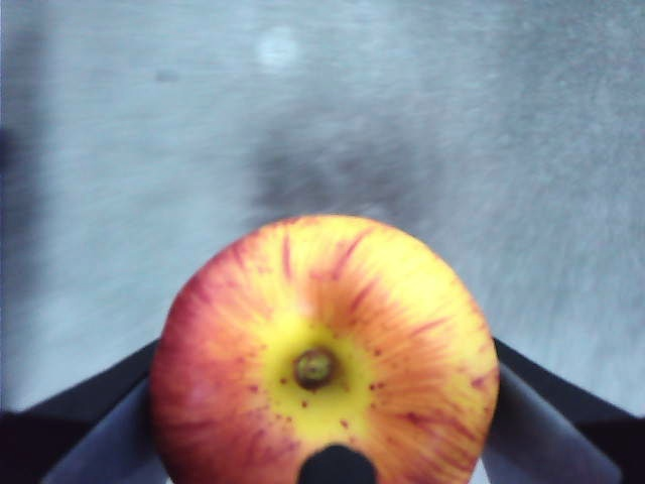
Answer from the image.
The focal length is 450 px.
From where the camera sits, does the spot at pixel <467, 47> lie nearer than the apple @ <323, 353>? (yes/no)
No.

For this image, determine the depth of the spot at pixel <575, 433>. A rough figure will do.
I'd estimate 8 cm.

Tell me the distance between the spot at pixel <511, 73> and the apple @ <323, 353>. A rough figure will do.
Close to 12 cm.

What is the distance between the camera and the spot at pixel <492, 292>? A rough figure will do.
Approximately 15 cm.

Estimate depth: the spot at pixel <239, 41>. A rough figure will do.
Roughly 16 cm.

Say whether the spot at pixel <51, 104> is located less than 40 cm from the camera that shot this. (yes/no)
Yes.

